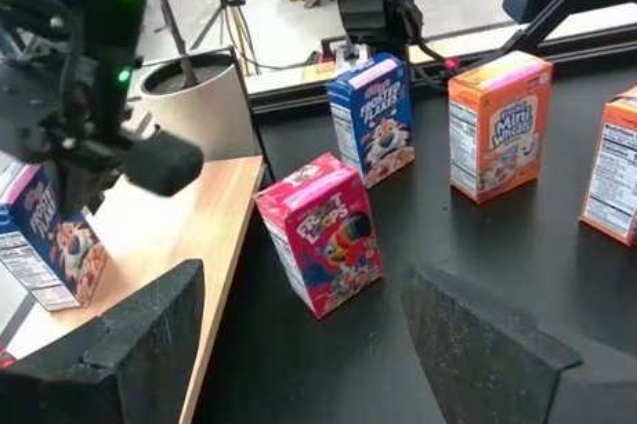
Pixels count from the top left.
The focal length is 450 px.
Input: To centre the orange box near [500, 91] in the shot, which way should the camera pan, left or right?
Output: right
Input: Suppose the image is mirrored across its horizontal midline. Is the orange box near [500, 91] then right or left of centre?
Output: right
